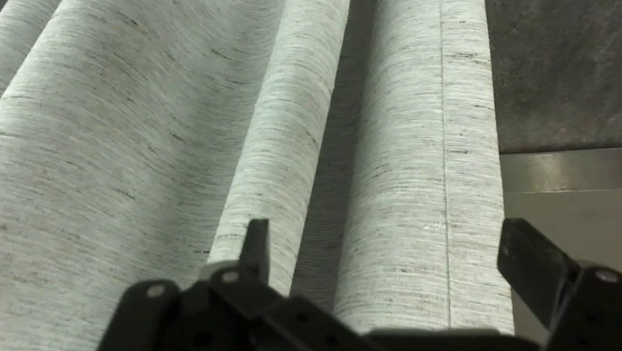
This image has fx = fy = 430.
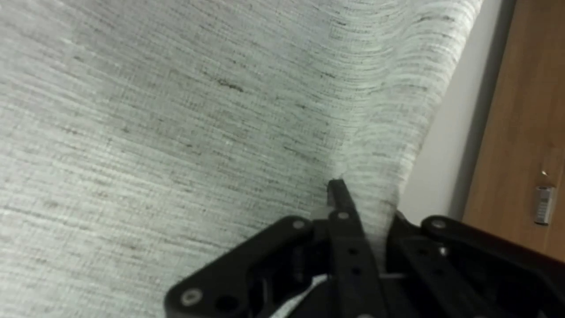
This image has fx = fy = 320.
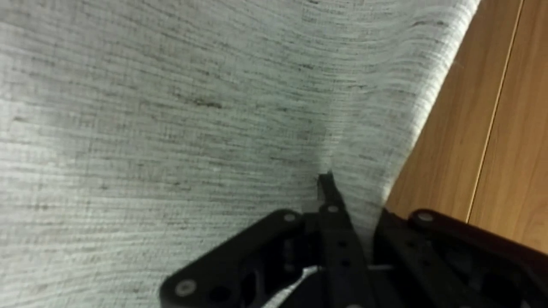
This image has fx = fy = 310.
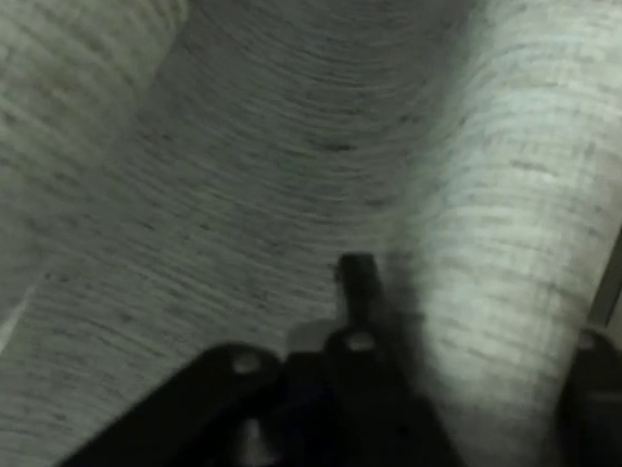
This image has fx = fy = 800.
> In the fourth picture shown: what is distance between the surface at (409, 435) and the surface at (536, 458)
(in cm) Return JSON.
{"result_cm": 4}
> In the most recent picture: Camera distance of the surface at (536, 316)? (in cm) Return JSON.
{"result_cm": 13}
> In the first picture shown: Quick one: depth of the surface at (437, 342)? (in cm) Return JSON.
{"result_cm": 9}
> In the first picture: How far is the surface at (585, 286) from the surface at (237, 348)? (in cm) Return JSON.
{"result_cm": 9}
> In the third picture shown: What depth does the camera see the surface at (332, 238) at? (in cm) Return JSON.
{"result_cm": 10}
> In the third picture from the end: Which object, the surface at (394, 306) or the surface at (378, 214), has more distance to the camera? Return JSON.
{"result": "surface at (378, 214)"}
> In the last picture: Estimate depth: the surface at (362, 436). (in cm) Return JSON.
{"result_cm": 10}
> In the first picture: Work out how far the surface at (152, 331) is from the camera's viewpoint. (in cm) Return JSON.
{"result_cm": 9}
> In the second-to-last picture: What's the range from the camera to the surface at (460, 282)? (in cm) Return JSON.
{"result_cm": 8}
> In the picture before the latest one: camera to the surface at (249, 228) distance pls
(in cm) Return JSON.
{"result_cm": 11}
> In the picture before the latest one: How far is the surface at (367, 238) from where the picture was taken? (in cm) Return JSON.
{"result_cm": 11}
